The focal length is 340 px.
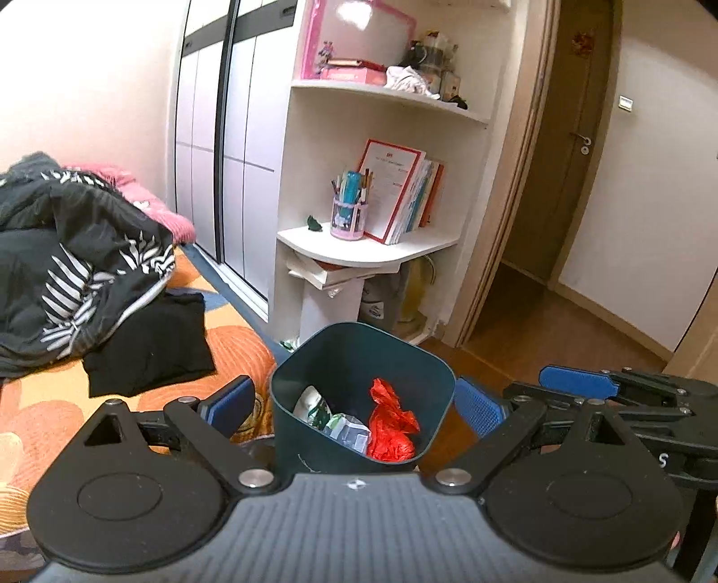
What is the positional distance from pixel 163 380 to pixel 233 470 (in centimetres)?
46.4

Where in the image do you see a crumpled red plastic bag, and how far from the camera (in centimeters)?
(391,422), 52.9 centimeters

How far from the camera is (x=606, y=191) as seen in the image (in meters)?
1.535

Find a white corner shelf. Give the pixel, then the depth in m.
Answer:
[368,247], 0.901 m

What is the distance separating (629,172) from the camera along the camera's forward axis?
1386mm

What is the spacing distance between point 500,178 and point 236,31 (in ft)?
3.444

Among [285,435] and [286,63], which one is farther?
[286,63]

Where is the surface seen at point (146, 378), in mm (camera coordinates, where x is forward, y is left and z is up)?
(419, 312, -118)

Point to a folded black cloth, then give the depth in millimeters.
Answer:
[148, 345], 440 millimeters

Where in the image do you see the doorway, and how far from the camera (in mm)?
(561, 224), 1798 mm

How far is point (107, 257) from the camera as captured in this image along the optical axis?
1.630 feet

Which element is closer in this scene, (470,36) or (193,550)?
(193,550)

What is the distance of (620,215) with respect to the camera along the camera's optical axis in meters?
1.517

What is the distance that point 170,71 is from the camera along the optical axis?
3.939 ft

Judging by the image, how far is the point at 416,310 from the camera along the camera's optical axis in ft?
4.087

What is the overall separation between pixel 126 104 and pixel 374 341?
164.8 cm

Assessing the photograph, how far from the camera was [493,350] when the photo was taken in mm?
1304

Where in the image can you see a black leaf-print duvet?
[81, 251]

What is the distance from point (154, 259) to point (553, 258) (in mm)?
2148

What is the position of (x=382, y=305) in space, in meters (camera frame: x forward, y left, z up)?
(1.118, -0.086, -0.021)

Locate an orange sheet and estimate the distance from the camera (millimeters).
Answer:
(234, 341), 545 millimeters

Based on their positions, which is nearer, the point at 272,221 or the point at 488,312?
the point at 272,221

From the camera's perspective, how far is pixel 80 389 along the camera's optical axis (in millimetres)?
380
